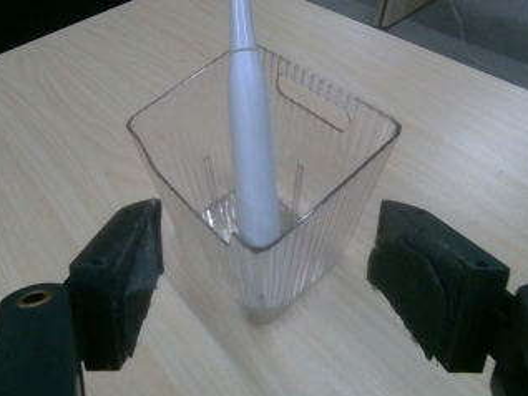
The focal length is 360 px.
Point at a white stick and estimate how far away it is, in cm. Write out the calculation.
Position in the image: (249, 105)
Edge pixels: (231, 124), (269, 121)
Apparent span = √((269 − 231)² + (124 − 121)²) = 38 px
Physical span ≈ 2.1 cm
Distance from the camera = focal length × physical span / apparent span = 360 × 2.1 / 38 = 19.9 cm
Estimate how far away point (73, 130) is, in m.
0.356
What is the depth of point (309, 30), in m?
0.443
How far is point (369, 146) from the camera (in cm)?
18.3
